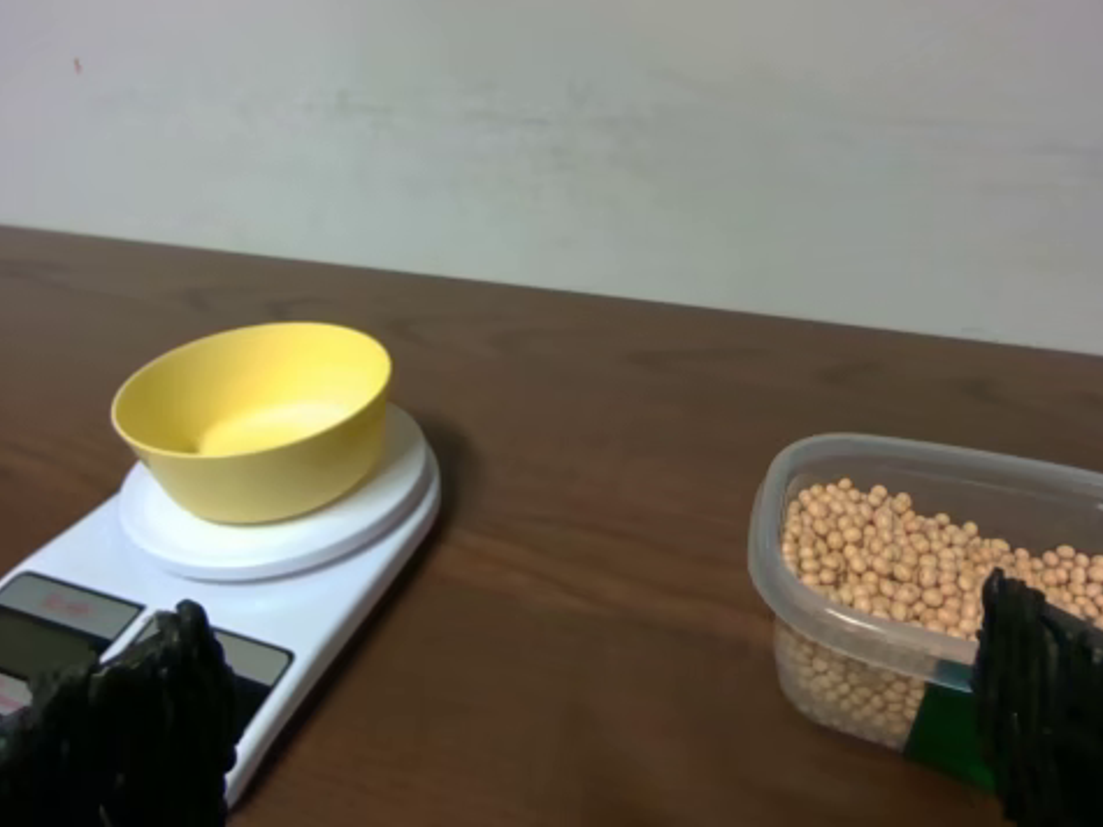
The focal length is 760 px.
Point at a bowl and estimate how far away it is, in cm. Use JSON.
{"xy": [247, 416], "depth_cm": 38.0}
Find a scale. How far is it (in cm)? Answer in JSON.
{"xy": [289, 579], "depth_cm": 31.8}
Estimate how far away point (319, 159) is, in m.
0.66
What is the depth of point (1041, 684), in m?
0.08
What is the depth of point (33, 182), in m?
0.77
